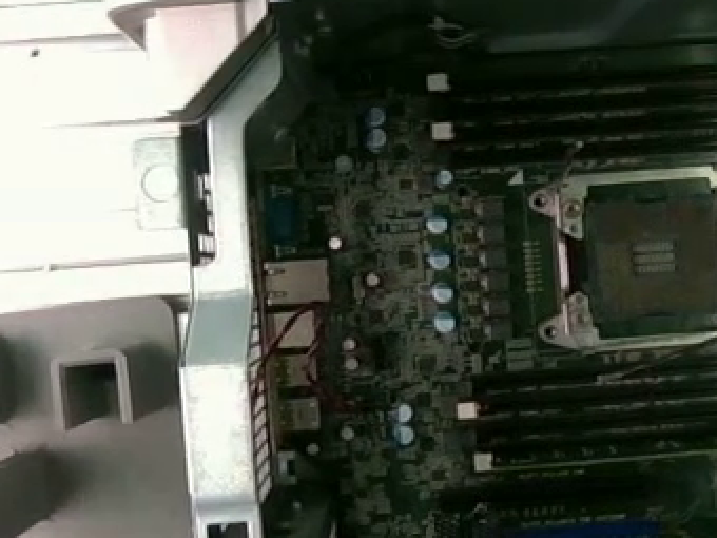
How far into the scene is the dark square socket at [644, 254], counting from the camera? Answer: About 348 mm.
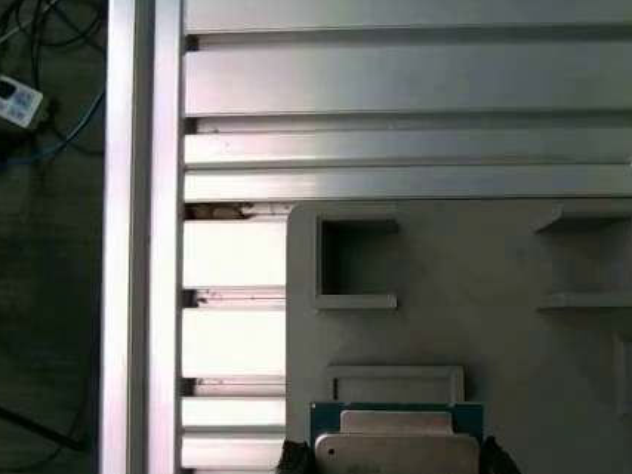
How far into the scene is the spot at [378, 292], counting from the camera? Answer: About 252 mm.
